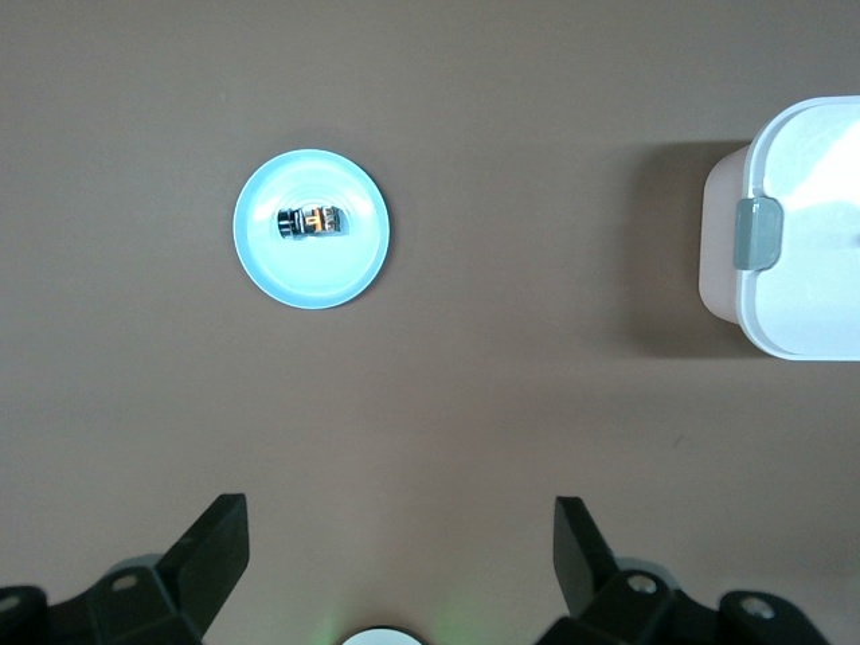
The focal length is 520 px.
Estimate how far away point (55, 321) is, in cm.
64.8
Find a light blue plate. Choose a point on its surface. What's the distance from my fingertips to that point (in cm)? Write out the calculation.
Where the fingertips would meet: at (401, 525), depth ≈ 16.4 cm
Light blue plate: at (312, 272), depth ≈ 62.6 cm
Forward = object depth - fingertip depth = 62.6 - 16.4 = 46.2 cm
Right of the fingertips ≈ -13.6 cm
Down from the fingertips ≈ -13.0 cm
Straight-line distance = √(forward² + right² + down²) = √(46.2² + (-13.6)² + (-13.0)²) = 49.9 cm
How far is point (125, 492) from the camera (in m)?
0.68
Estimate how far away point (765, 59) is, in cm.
58.7
